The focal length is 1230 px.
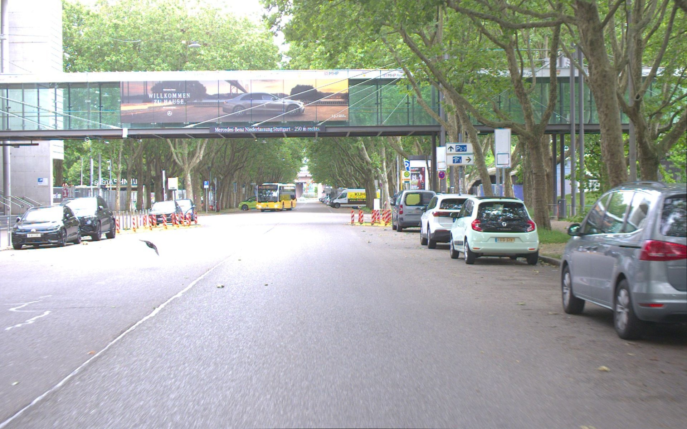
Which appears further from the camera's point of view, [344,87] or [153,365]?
[344,87]

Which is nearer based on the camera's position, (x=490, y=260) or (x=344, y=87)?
(x=490, y=260)

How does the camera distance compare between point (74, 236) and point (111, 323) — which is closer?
point (111, 323)

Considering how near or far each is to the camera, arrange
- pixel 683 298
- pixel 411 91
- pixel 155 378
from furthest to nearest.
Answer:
pixel 411 91, pixel 683 298, pixel 155 378

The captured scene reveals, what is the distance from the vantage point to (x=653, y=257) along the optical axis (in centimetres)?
1263

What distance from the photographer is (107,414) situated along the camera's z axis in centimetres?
848

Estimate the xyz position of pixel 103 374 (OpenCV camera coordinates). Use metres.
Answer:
(-2.03, 1.39, 10.43)

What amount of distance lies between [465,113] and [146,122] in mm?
21938

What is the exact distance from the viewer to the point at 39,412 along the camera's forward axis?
8695 mm

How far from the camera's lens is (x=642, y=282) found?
12855 millimetres

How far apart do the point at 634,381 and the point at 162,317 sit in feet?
21.8

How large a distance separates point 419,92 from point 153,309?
1750 inches

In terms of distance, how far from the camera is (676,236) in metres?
12.6

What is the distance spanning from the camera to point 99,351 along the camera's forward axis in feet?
39.3

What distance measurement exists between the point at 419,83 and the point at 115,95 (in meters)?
16.4

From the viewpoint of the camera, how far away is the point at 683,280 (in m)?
12.4

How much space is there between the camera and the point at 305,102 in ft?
212

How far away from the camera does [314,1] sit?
39502 millimetres

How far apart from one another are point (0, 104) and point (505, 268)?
1530 inches

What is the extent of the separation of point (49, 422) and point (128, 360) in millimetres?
3068

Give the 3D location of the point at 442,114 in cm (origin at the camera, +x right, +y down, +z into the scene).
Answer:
(479, -447, 5777)

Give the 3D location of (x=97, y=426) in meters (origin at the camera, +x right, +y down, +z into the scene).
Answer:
(-1.61, 1.42, 8.09)

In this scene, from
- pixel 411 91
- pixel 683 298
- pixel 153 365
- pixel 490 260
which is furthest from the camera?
pixel 411 91
